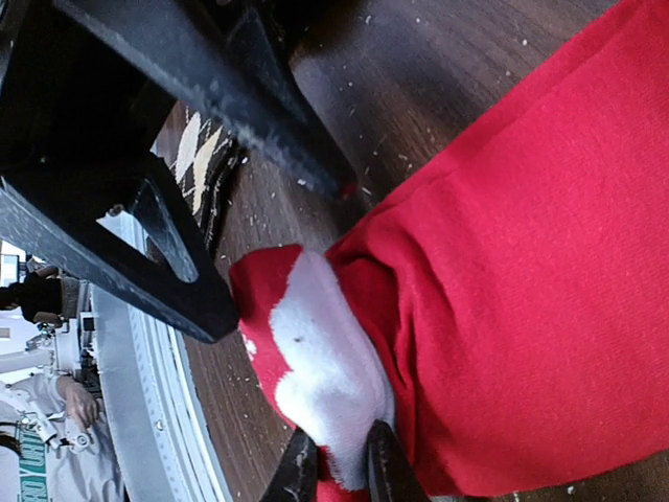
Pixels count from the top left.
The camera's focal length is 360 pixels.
Query: the depth at the spot at pixel (388, 270)? Tell me briefly.
Result: Approximately 0.096 meters.
Query: the depth at the spot at pixel (249, 136)? Tell me briefly.
Result: Approximately 0.057 meters.
Query: the depth at the spot at pixel (211, 489)? Tell me briefly.
Result: Approximately 0.199 meters.
